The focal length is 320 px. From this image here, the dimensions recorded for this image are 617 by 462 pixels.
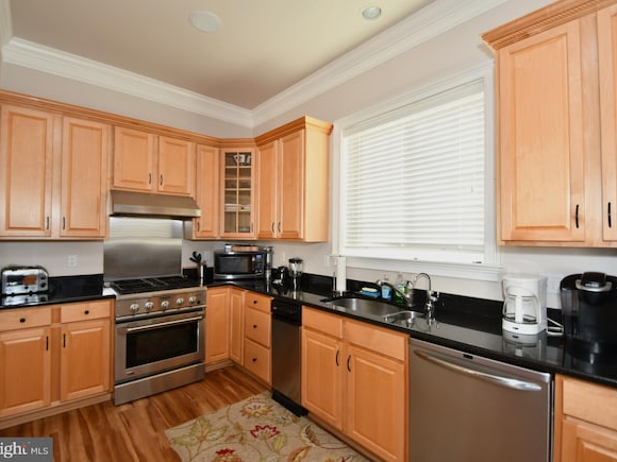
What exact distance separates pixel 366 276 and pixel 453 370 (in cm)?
130

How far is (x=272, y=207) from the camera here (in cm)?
348

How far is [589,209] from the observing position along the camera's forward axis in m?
1.43

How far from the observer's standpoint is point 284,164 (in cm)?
335

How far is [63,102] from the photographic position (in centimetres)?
304

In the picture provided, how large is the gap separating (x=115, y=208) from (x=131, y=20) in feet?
5.00

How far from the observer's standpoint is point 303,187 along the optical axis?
3114 mm

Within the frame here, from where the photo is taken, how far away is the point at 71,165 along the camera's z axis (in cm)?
292

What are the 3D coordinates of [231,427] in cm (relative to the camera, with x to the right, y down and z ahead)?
(-59, 151, 250)

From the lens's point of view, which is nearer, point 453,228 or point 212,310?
point 453,228

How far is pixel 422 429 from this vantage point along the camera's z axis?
174cm

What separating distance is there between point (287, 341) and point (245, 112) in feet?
10.1

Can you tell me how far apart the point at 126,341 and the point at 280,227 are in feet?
5.63

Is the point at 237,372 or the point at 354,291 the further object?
the point at 237,372

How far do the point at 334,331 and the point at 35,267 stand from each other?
2663 mm

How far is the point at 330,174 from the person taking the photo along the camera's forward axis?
324 cm

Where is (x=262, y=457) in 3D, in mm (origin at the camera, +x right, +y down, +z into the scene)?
(-307, 1513, 2171)

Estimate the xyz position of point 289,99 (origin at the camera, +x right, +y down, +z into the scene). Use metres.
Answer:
(-0.21, -1.54, 3.78)

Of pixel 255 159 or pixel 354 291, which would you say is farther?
pixel 255 159

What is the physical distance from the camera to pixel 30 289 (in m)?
2.82

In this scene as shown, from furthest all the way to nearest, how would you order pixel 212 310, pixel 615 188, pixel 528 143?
pixel 212 310
pixel 528 143
pixel 615 188

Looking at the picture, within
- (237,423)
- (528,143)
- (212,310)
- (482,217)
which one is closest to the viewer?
(528,143)

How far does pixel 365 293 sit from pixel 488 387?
1.31 m
